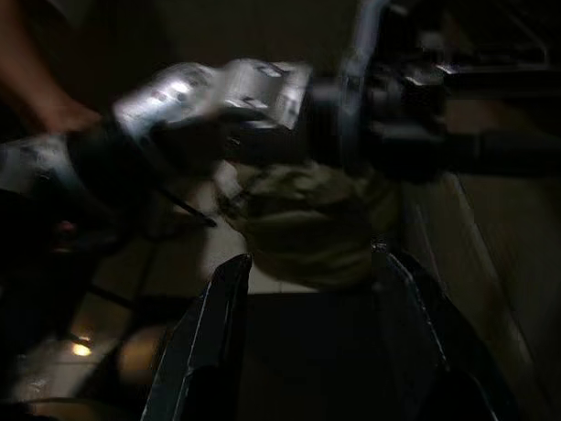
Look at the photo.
Query: what depth is point [34, 145] at
Measure in mm. Answer in a sentence.
Result: The camera depth at point [34, 145] is 215 mm.
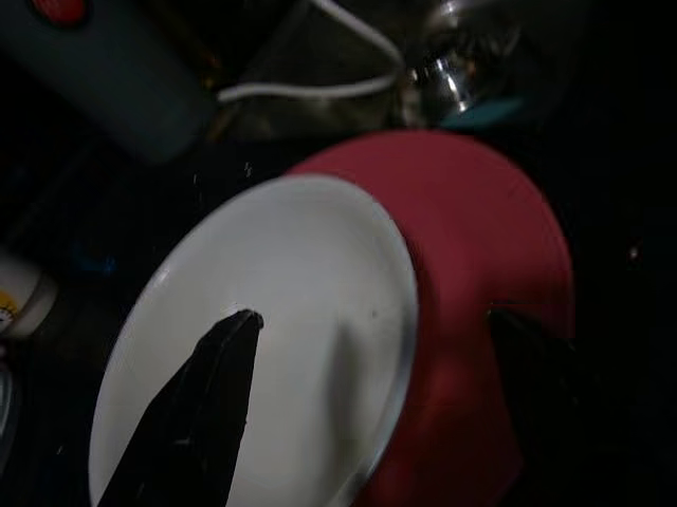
Query: what depth is point [368, 405] at
Measure in mm. Answer in a sentence.
Result: The camera depth at point [368, 405] is 160 mm.
